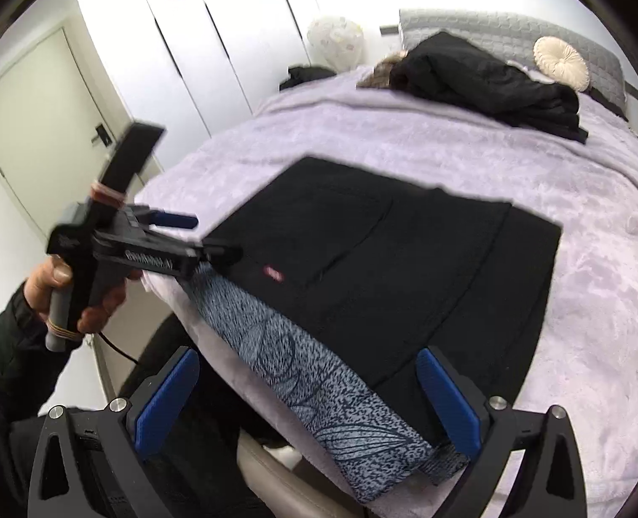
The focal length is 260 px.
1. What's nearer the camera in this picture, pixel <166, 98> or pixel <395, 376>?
Pixel <395, 376>
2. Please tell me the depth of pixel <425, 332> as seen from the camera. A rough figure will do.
Approx. 123mm
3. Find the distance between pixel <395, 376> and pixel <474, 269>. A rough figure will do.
Approx. 81mm
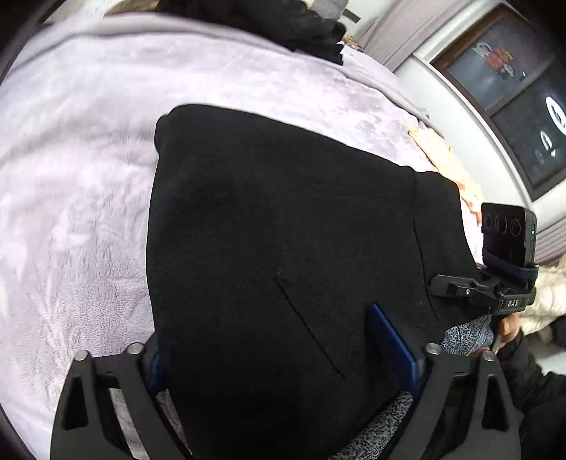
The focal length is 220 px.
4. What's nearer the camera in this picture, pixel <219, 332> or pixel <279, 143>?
Pixel <219, 332>
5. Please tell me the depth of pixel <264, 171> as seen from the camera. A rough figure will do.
Approx. 107mm
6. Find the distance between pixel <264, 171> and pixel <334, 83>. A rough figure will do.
Approx. 397mm
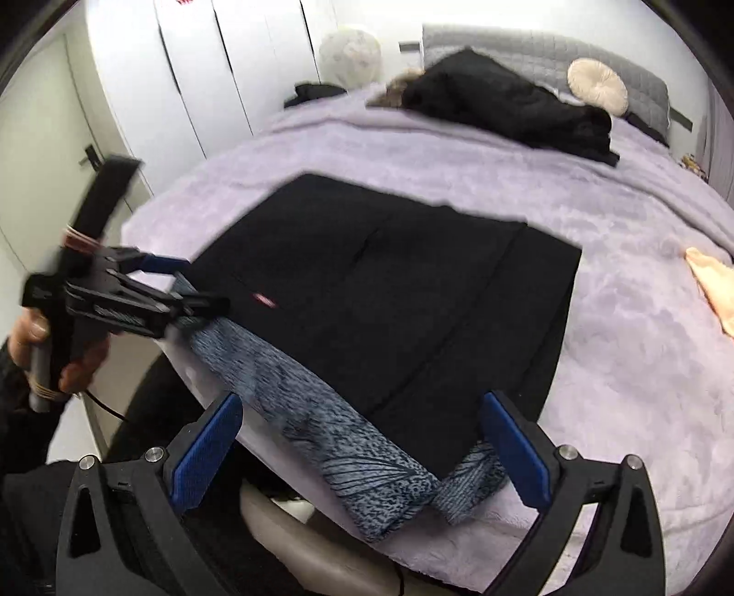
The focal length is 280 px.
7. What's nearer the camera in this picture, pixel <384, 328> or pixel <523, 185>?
Pixel <384, 328>
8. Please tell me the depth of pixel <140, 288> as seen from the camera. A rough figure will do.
Approx. 130mm
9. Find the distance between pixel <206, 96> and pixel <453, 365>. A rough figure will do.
Approx. 1721mm
